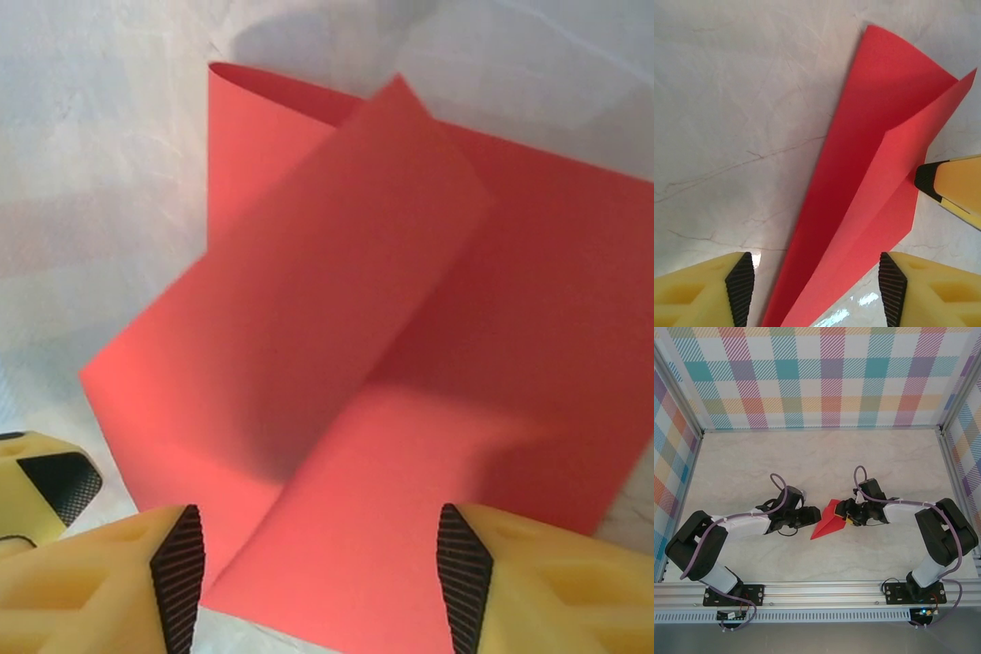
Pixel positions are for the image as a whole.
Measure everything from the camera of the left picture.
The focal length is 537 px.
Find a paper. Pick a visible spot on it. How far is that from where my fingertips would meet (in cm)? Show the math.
Where the fingertips would meet: pixel (319, 530), depth ≈ 9.3 cm
Paper: pixel (454, 341), depth ≈ 8.8 cm
Ahead = object depth - fingertip depth = 8.8 - 9.3 = -0.5 cm
Right of the fingertips ≈ 2.2 cm
Down from the fingertips ≈ -3.3 cm
Distance = √(ahead² + right² + down²) = √((-0.5)² + 2.2² + (-3.3)²) = 4.0 cm
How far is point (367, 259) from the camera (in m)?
0.091
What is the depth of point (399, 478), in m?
0.107
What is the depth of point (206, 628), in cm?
21.3
